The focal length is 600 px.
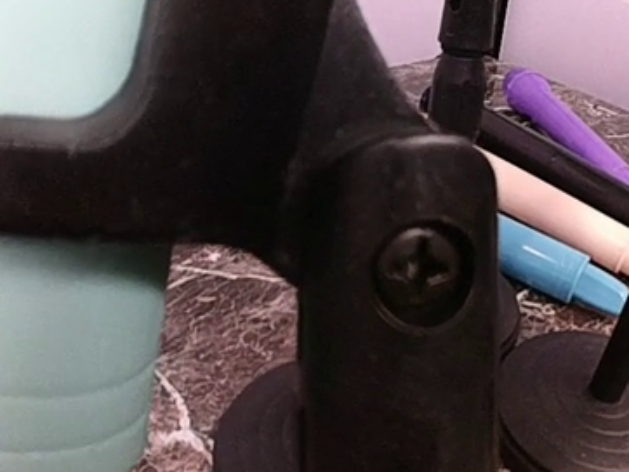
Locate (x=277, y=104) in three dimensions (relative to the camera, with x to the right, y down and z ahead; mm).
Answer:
(-4, -12, 55)

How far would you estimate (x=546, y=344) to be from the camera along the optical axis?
28.6cm

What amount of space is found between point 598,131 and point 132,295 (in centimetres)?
62.9

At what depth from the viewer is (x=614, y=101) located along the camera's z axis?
73.3 cm

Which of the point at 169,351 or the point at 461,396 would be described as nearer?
the point at 461,396

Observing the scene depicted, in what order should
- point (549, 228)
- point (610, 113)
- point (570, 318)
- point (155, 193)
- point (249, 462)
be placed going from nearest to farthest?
point (155, 193)
point (249, 462)
point (570, 318)
point (549, 228)
point (610, 113)

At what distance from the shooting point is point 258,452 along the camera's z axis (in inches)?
9.22

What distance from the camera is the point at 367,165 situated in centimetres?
5.7

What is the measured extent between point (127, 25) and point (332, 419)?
0.045m

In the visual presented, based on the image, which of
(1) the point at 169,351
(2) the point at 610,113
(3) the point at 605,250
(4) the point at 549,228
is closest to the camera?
(1) the point at 169,351

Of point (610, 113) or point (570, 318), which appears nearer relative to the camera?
point (570, 318)

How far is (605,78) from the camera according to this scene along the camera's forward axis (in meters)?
0.733

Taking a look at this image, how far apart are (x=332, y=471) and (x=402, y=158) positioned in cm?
3.6

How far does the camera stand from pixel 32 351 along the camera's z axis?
47 mm

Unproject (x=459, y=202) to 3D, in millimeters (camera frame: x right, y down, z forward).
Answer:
(14, -3, 57)

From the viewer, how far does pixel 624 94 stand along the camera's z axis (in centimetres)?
71.6

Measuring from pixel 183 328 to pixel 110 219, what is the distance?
28.2 centimetres

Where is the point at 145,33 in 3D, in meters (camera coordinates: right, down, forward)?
(-0.014, -0.017, 0.047)

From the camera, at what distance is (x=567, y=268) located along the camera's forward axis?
32.8 centimetres

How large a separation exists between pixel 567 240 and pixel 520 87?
256 mm

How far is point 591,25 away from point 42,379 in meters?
0.839

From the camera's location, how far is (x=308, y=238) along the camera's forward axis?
0.062m

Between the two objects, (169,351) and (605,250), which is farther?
(605,250)
